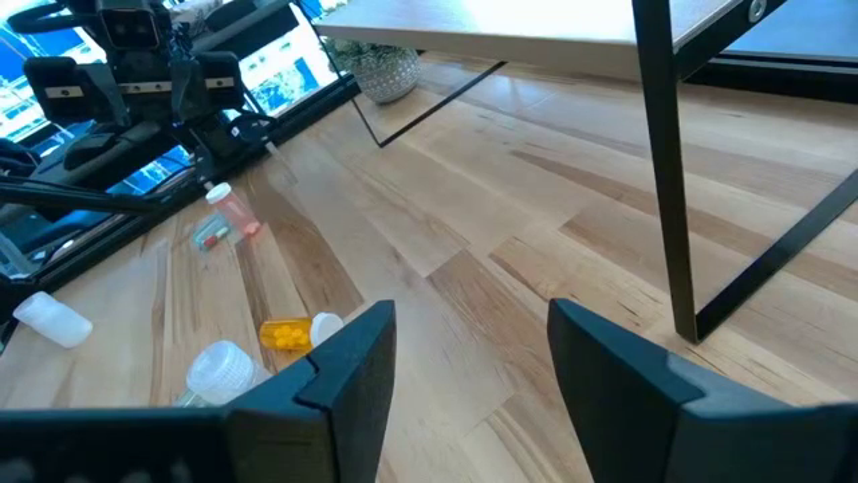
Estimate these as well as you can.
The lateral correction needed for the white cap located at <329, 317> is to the left.
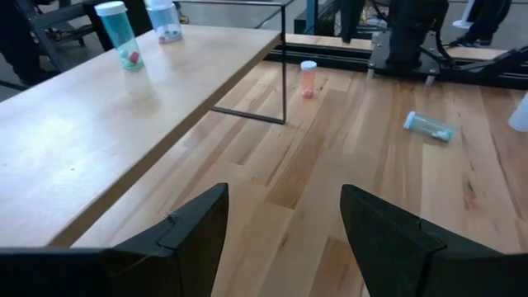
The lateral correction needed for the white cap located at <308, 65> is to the right.
